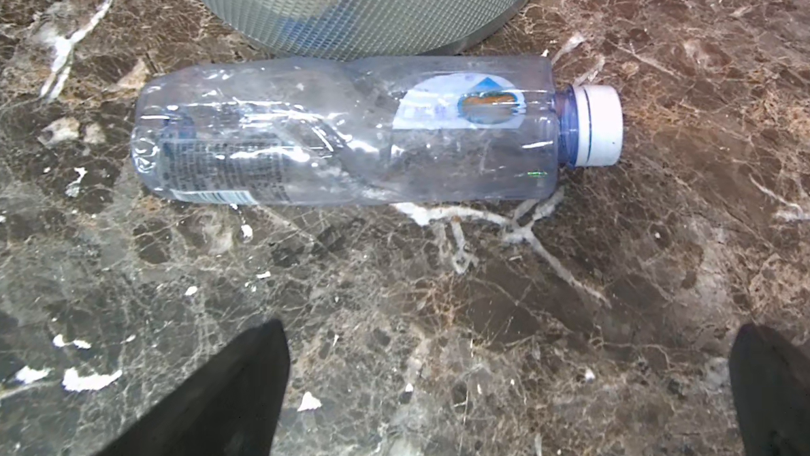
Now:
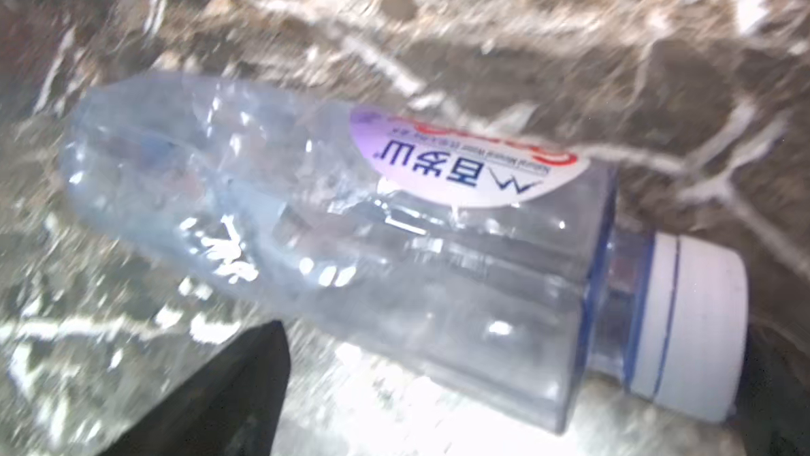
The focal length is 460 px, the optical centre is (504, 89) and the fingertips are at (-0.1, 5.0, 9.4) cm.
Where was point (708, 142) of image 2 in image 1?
[521, 204]
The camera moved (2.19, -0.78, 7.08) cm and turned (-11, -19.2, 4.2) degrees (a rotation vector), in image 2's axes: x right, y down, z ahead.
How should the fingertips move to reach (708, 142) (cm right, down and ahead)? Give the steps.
In image 1: (521, 204)
Lens distortion: small, but non-square pixels can throw off triangulation
Estimated depth ≈ 13.0 cm
Right of the camera = (x − centre x) × depth ÷ focal length = (708 − 504) × 13.0 ÷ 460 = 5.8 cm
Down from the camera = (y − centre y) × depth ÷ focal length = (142 − 89) × 13.0 ÷ 460 = 1.5 cm
Offset = (right, down, depth) − fingertips = (5.8, 1.5, 13.0) − (-0.1, 5.0, 9.4) = (5.9, -3.5, 3.6) cm
Between the fingers? no
